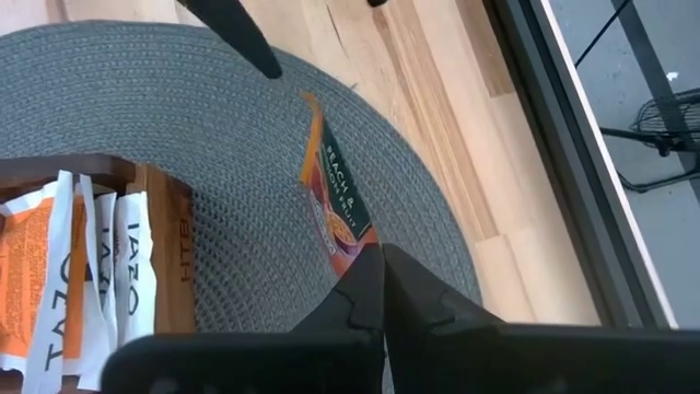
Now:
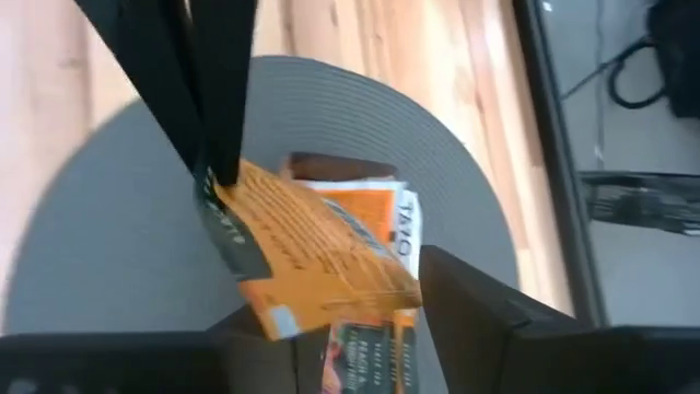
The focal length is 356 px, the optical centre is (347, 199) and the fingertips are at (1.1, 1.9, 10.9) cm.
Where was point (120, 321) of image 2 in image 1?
out of view
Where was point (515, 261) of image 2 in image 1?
[474, 259]
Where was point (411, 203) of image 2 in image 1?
[139, 213]
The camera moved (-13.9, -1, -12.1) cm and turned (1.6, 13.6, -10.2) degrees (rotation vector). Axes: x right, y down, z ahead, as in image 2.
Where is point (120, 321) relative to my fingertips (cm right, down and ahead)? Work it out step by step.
Same point in image 1: out of view, so can't triangulate
Estimated depth ≈ 22.2 cm
Right of the camera ≈ -14.3 cm
Down from the camera ≈ 7.7 cm
Offset = (right, down, depth) - fingertips = (-14.3, 7.7, 22.2) - (1.1, 1.9, 10.9) = (-15.4, 5.8, 11.3) cm
Between the fingers? no
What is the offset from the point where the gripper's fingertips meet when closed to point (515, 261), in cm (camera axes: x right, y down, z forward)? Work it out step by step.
Same point in image 1: (474, 259)
Lens distortion: small
Without the rotation = (474, 259) rotated by (-1.6, -13.6, 10.2) degrees = (373, 279)
Parallax in x = 373 - 515 = -142 px
Pixels from centre = 373 - 347 = 26 px
Depth = (focal length * move right - pixels from centre * move ahead) / parallax = (356 * (-13.9) - 26 * (-12.1)) / (-142) = (-4948.4 - (-314.6)) / (-142) = -4633.8 / (-142) = 32.6 cm
Right of the camera ≈ 15.6 cm
Down from the camera ≈ 5.7 cm
Offset = (right, down, depth) - fingertips = (15.6, 5.7, 32.6) - (1.1, 1.9, 10.9) = (14.5, 3.8, 21.7) cm
Between the fingers? no
